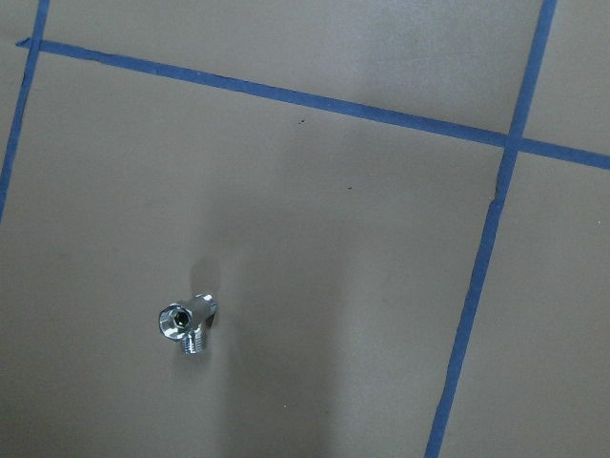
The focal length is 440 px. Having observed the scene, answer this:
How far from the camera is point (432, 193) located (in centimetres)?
33.6

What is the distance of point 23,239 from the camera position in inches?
14.94

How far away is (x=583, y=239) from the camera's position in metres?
0.32

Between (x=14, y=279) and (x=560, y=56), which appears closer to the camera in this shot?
(x=560, y=56)

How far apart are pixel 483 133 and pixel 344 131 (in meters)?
0.10

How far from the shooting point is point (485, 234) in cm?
33.1

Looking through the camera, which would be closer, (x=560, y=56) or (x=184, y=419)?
(x=560, y=56)

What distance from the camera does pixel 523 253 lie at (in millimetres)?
328

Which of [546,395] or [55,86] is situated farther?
[55,86]

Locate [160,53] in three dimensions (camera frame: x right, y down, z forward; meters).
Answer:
(-0.119, -0.142, 0.361)

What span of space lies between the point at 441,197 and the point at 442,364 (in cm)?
12.7

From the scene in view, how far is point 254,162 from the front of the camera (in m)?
0.35

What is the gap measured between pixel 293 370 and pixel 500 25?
1.011 feet

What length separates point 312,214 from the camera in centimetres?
34.8

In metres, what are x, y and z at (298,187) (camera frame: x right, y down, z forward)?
(-0.006, -0.032, 0.348)

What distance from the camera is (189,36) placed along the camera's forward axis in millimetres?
358

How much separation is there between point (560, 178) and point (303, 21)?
229 mm

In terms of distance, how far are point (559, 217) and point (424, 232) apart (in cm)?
9.7

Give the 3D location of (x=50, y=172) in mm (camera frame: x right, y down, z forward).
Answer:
(-217, -47, 375)

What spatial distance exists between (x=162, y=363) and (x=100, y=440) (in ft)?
0.29

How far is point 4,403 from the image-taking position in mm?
384
